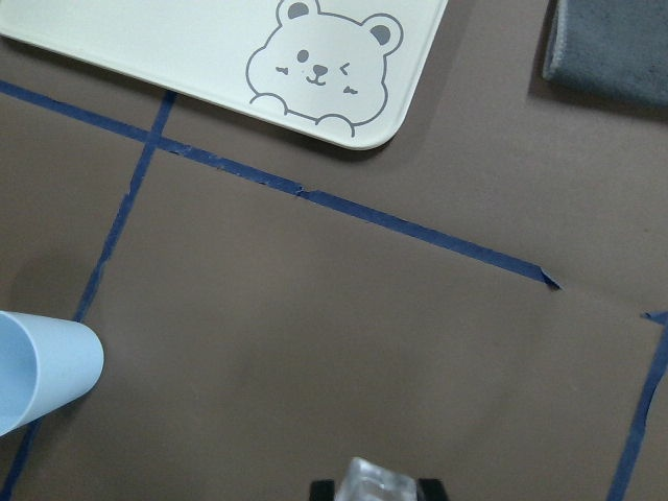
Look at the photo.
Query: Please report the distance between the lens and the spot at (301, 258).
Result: Approx. 35.4 centimeters
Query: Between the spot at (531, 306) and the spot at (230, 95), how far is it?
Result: Approx. 27.1 centimeters
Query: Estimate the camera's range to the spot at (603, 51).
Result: Approx. 32.4 centimeters
